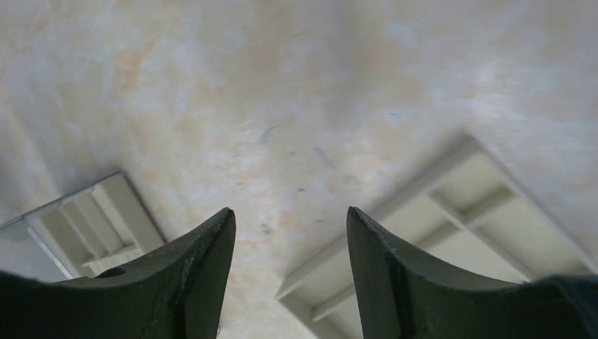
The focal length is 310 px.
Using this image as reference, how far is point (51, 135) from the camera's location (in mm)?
355

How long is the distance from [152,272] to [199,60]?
232 mm

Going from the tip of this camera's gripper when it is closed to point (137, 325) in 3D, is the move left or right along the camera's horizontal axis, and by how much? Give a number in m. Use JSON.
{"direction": "left", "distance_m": 0.027}

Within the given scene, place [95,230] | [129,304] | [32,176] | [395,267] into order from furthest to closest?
[32,176] → [95,230] → [395,267] → [129,304]

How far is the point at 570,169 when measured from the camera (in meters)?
0.21

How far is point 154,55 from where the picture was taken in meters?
0.27

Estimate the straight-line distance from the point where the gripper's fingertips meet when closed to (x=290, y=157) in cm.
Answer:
12.6

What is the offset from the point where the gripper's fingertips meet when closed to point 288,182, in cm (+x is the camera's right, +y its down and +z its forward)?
(-0.6, -1.0, 13.2)

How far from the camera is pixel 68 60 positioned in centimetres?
30.6

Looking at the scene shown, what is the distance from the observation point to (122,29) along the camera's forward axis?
0.900 feet

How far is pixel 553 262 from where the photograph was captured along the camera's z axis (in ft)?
0.77

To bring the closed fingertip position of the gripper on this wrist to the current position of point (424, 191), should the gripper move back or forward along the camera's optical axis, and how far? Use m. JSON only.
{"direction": "forward", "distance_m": 0.071}

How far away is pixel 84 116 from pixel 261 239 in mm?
234

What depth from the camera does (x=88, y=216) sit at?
355 millimetres

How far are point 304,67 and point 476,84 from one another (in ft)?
0.41

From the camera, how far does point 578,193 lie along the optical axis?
21.3cm

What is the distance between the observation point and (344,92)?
23.7cm

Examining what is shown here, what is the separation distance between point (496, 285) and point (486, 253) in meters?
0.22

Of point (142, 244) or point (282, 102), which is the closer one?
point (282, 102)

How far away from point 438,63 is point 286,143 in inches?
5.18

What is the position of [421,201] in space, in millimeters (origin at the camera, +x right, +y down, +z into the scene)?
(99, 24, 247)

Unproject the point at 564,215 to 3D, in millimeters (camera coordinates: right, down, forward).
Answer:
(194, 32, 221)

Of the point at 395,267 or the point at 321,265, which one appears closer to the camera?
the point at 395,267

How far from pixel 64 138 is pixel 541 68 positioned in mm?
456

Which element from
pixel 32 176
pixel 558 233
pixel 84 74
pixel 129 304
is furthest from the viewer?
pixel 32 176

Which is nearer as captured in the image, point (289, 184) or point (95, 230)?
point (289, 184)

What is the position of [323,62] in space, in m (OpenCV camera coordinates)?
(0.018, -0.083, 0.233)
